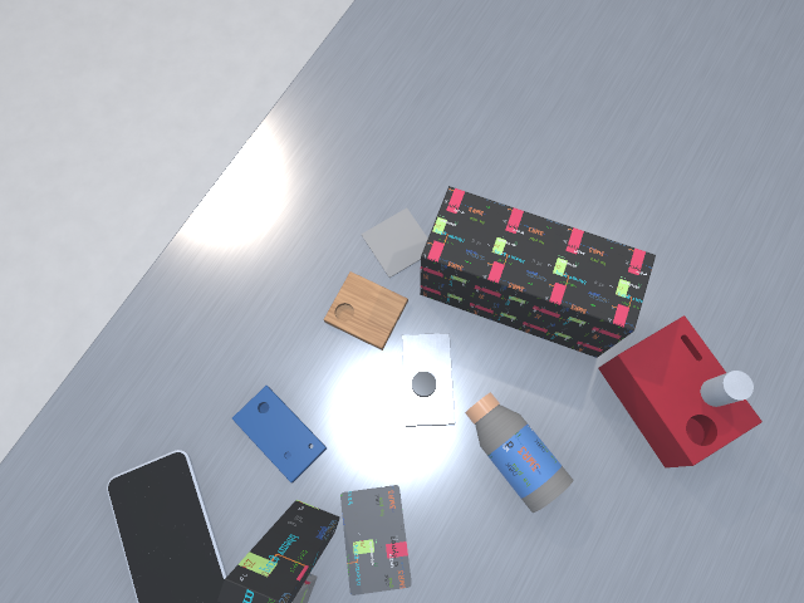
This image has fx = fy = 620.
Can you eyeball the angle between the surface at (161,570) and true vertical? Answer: ~90°
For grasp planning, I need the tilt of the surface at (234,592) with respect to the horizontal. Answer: ~18°
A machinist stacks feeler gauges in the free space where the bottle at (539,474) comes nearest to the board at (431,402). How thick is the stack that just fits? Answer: ~0.011 meters
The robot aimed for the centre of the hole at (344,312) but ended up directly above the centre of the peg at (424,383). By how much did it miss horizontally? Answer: ~0.104 meters
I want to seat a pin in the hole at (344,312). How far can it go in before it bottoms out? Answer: ~0.006 meters
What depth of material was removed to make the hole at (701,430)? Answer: ~0.024 meters
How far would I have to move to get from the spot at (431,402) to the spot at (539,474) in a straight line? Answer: ~0.115 meters
